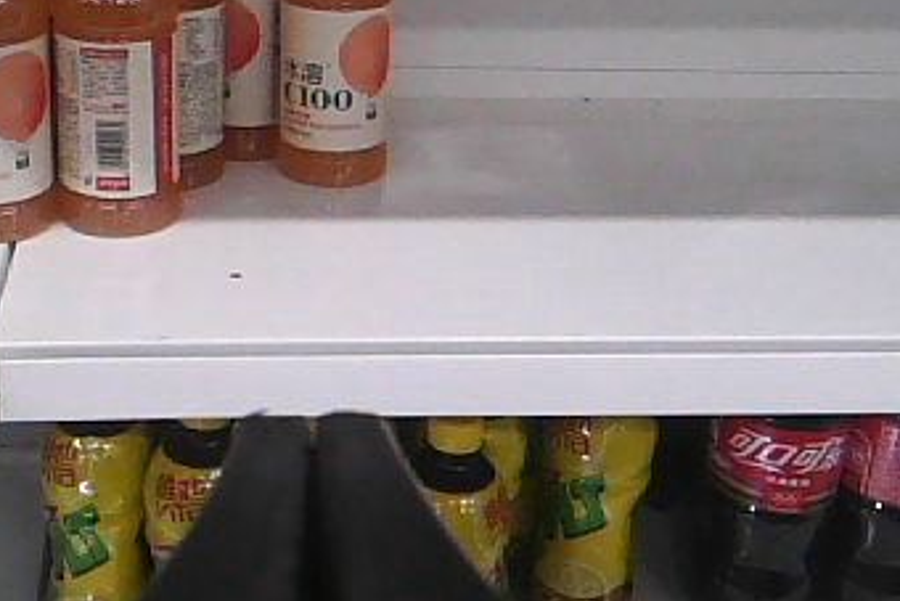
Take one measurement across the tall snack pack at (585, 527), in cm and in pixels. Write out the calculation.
Real span: about 5.6 cm
Endpoints: (538, 523), (630, 531)
Apparent span = sqrt((630 - 538)^2 + (531 - 523)^2) = 92 px
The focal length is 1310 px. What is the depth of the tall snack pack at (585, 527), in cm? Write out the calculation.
Distance from the camera = focal length * real span / apparent span = 1310 * 5.6 / 92 = 79.7 cm
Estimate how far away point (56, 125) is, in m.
0.668
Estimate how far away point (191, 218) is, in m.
0.700
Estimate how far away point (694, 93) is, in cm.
91.4
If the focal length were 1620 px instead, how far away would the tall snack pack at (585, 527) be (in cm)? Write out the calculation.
Distance from the camera = focal length * real span / apparent span = 1620 * 5.6 / 92 = 98.6 cm
